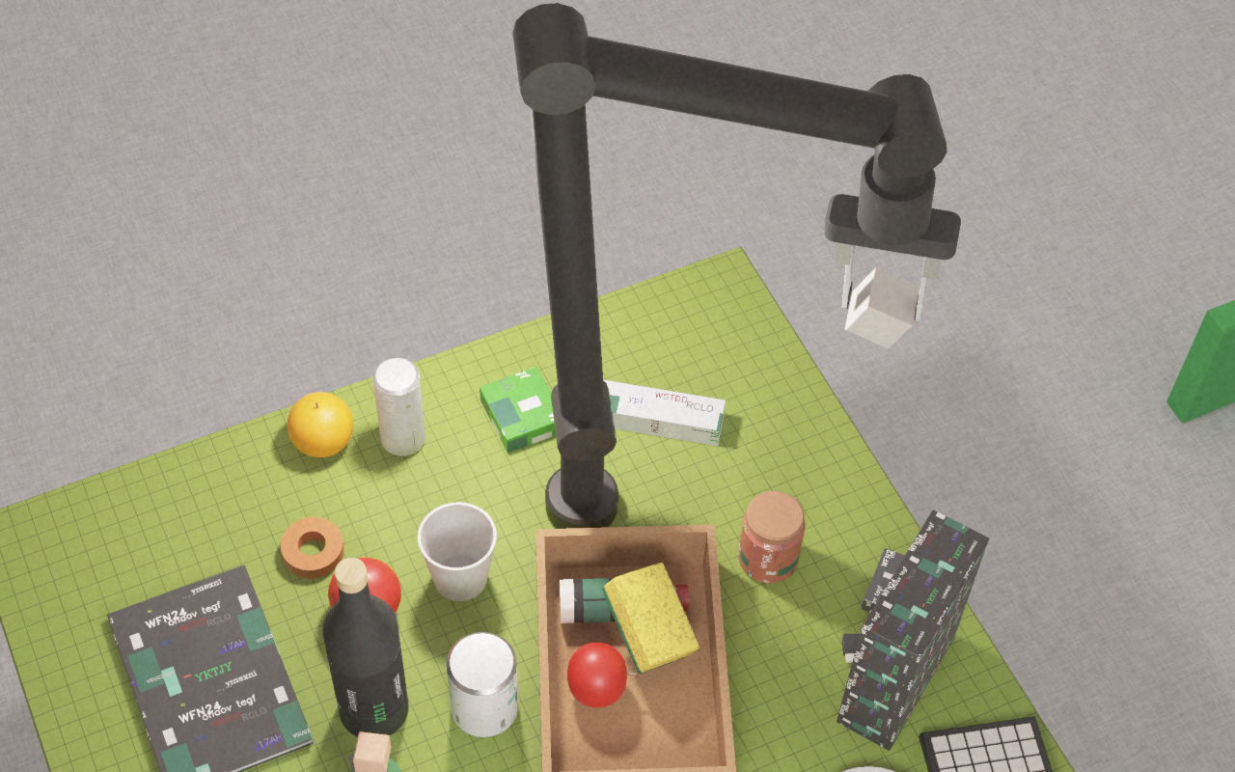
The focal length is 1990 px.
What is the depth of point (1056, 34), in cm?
373.7
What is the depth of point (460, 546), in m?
2.262
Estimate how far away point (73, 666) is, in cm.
218.6
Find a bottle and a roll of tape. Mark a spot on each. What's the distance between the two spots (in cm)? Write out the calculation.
Bottle: pixel (365, 655), depth ≈ 199.0 cm
Roll of tape: pixel (314, 562), depth ≈ 224.7 cm
Offset in the image plane ≈ 11.5 cm
Depth offset = 224.7 − 199.0 = 25.7 cm
Straight-line distance = √(offset in the image plane² + depth offset²) = √(11.5² + 25.7²) = 28.2 cm
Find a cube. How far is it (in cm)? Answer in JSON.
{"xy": [371, 753], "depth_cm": 196.9}
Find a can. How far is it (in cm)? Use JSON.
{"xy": [399, 406], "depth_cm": 226.4}
